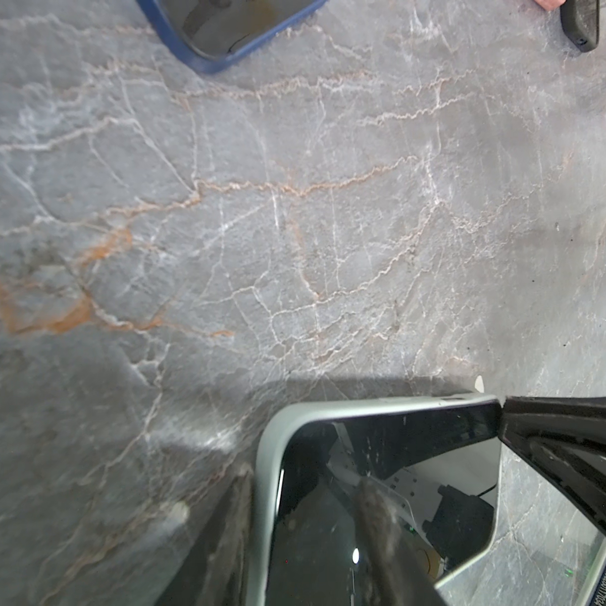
Query: Do I correct left or right to get aligned with the dark blue case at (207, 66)? Use a full sentence.
Result: Compared with the jaws, the dark blue case is off to the left.
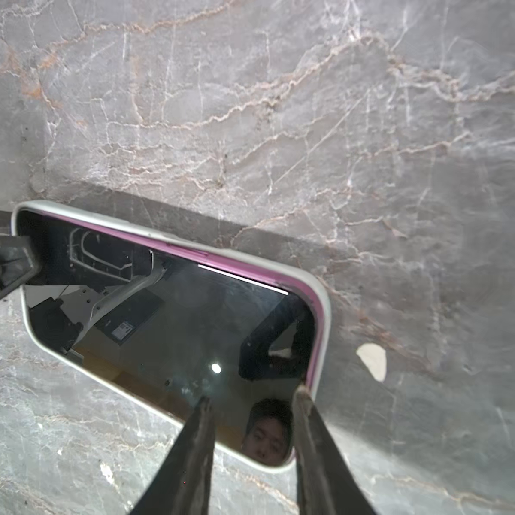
Query: Do I correct left or right to get aligned with the phone at (177, 319)? Use a full sentence.
Result: Compared with the jaws, the phone at (177, 319) is off to the left.
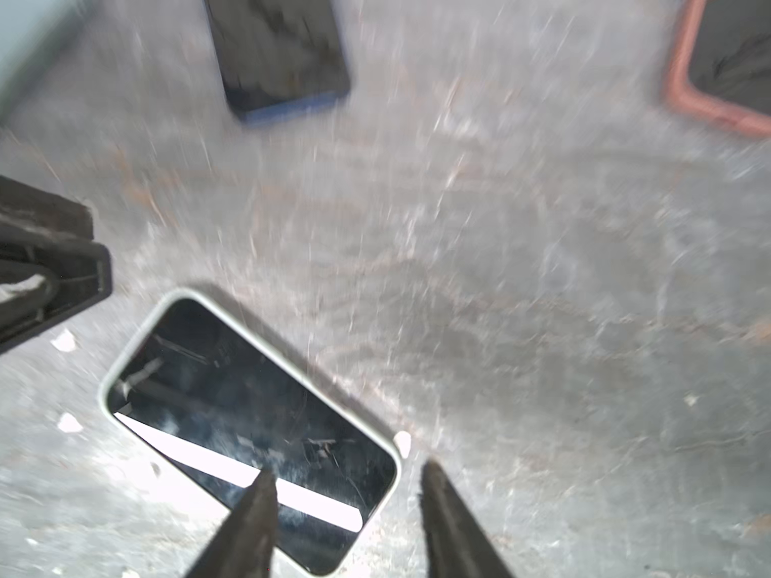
Query: Do I correct left or right to get aligned with the phone at (276, 39)? Use a full sentence.
Result: Compared with the jaws, the phone at (276, 39) is off to the left.
